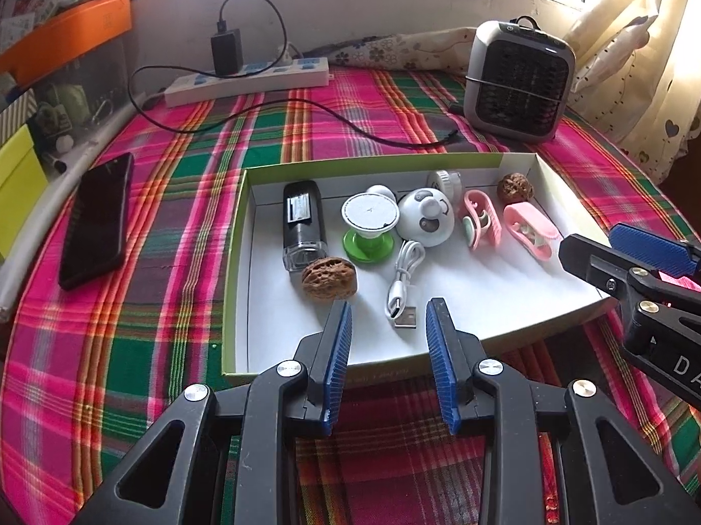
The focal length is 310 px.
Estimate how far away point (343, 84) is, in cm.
42.1
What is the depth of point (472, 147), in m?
0.31
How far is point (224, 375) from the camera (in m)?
0.10
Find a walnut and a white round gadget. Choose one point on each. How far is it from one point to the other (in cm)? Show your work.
Walnut: at (329, 278), depth ≈ 15.7 cm
White round gadget: at (426, 211), depth ≈ 20.1 cm
Offset across the image ≈ 6.5 cm
Depth offset = 20.1 − 15.7 = 4.4 cm
Straight-line distance = √(offset across the image² + depth offset²) = √(6.5² + 4.4²) = 7.8 cm
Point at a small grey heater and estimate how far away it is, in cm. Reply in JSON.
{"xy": [521, 71], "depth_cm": 28.0}
